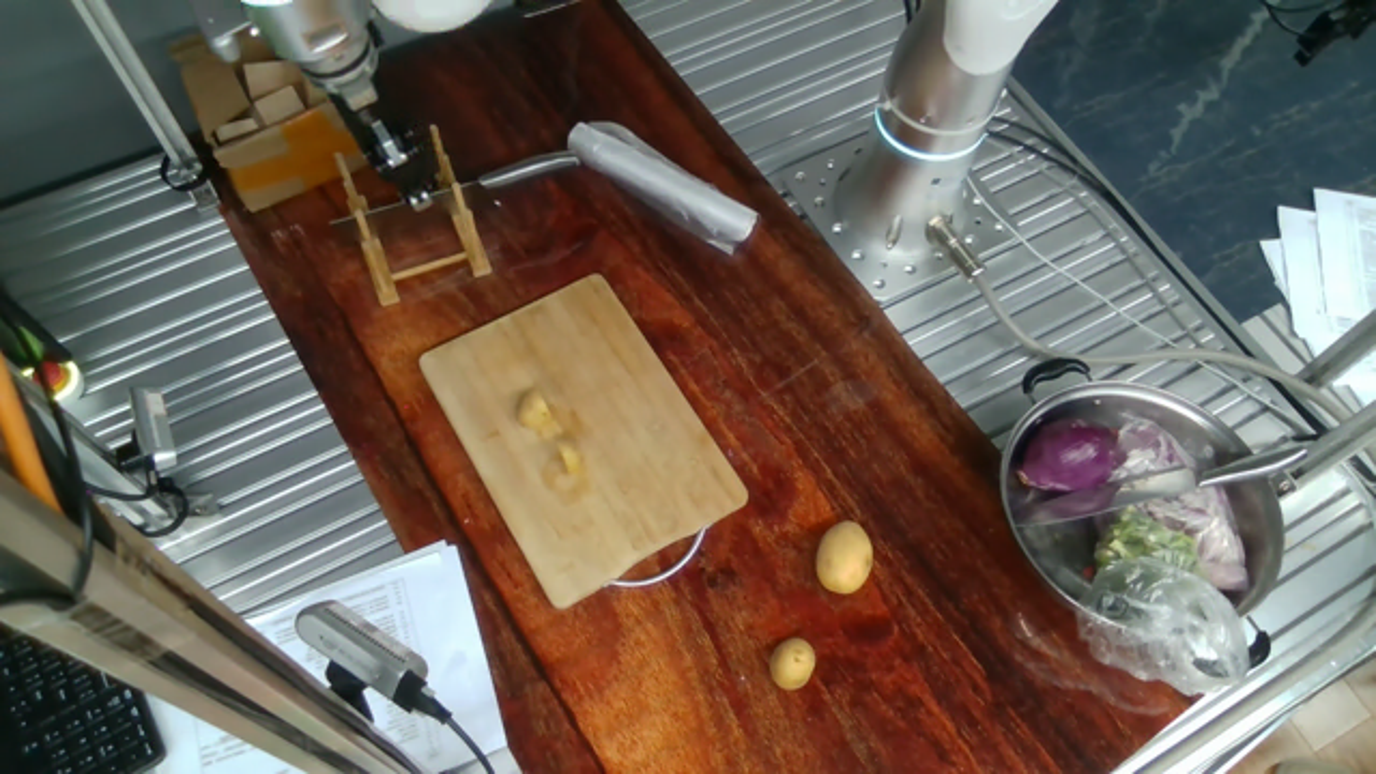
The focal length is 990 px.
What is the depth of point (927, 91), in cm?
100.6
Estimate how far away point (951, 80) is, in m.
0.98
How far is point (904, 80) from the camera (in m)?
1.02
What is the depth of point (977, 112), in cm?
102.9
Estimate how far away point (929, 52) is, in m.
0.97
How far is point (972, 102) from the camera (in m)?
1.01
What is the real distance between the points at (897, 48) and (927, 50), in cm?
5.8
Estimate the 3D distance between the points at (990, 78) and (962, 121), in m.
0.06
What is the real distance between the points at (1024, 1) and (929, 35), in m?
0.10
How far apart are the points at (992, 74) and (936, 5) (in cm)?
10.1
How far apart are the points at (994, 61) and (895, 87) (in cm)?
11.1
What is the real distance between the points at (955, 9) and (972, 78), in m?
0.10
